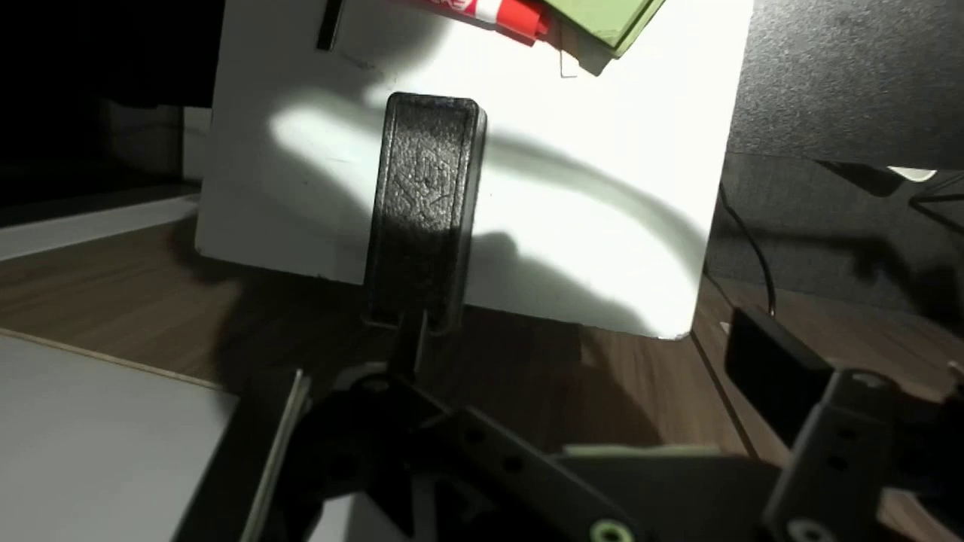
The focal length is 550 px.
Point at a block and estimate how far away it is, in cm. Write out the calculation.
Location: (426, 204)
Edges: (374, 206), (472, 219)
Size in the image = sqrt((472 - 374)^2 + (219 - 206)^2) = 99 px
Actual size: about 5.5 cm
Depth = focal length * actual size / size in the image = 550 * 5.5 / 99 = 30.6 cm
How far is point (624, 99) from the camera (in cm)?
29.5
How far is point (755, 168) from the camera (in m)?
1.19
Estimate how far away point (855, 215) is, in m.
1.16
